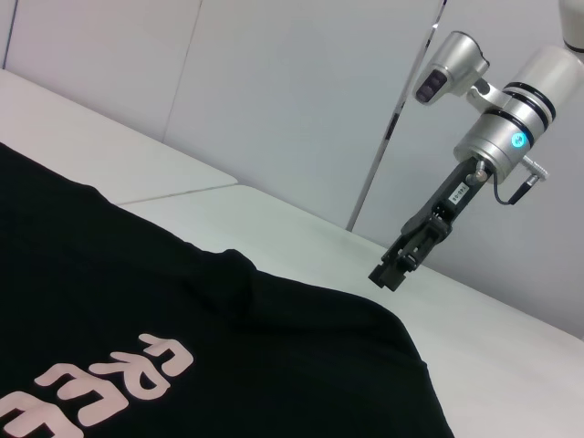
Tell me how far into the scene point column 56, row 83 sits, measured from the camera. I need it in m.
1.067 m from the camera.

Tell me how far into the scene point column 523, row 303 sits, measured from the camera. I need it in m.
0.838 m from the camera.

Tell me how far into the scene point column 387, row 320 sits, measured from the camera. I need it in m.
0.532 m from the camera.

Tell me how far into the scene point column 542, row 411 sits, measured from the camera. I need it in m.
0.532 m from the camera.

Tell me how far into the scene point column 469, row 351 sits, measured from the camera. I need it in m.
0.609 m from the camera.

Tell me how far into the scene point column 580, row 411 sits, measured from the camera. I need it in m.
0.561 m from the camera.

